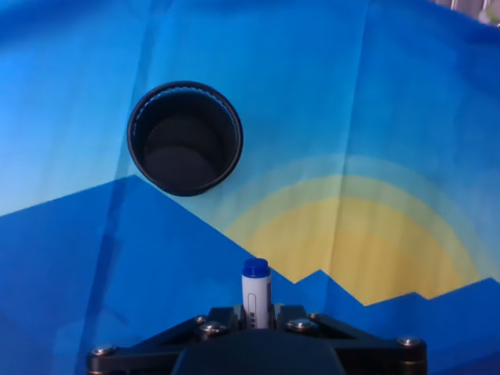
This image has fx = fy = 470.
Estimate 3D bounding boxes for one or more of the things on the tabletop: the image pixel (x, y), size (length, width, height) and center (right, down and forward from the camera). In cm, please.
- black cup: [185, 138], [8.6, 8.6, 9.2], [-5.6, -3.7, 41.6] cm

